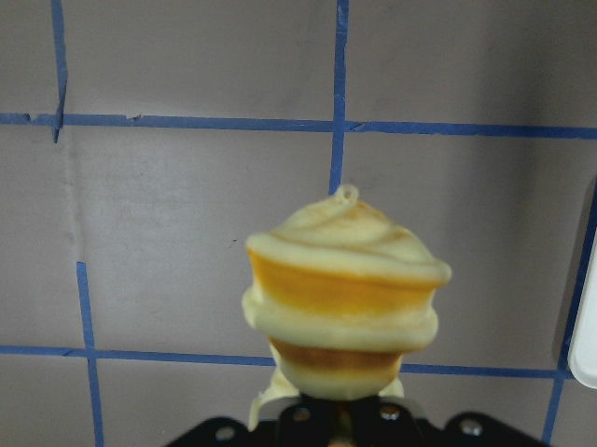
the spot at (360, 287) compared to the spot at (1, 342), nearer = spot at (360, 287)
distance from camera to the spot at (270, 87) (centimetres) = 37.9
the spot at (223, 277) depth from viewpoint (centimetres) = 42.7
